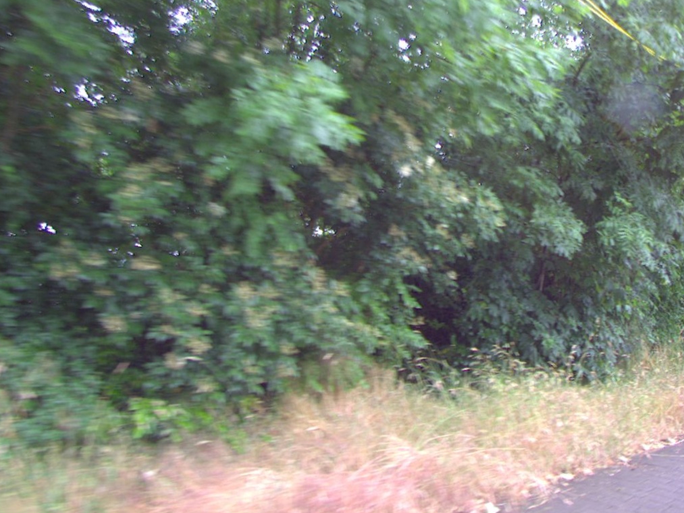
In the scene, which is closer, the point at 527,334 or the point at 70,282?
the point at 70,282

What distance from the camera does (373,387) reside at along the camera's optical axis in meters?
6.32

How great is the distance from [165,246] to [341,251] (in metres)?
2.72

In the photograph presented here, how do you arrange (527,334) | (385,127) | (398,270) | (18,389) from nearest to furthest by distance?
1. (18,389)
2. (385,127)
3. (398,270)
4. (527,334)

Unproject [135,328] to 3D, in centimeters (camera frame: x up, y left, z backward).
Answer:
(-43, 126, -411)

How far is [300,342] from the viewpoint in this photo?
16.1 feet

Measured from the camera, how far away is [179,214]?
4.23 meters

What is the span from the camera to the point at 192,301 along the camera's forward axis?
4204 millimetres

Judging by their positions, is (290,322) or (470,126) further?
(290,322)

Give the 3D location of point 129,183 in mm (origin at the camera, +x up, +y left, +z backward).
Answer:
(386, 1175, -3760)

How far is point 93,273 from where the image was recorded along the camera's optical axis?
4.05m

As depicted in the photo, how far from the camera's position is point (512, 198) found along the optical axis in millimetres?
6537

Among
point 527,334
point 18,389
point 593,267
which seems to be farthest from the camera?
point 593,267

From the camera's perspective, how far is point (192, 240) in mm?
4242

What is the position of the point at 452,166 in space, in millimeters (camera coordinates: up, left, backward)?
(904, -1163, -7036)

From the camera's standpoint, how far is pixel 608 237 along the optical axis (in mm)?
6127

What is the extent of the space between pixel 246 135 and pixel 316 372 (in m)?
2.93

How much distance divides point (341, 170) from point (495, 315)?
12.2ft

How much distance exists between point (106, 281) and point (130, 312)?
30 cm

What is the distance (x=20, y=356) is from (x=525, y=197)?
188 inches

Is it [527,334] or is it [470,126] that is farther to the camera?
[527,334]

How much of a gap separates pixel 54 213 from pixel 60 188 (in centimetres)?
21

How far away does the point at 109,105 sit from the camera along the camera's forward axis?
12.8 feet
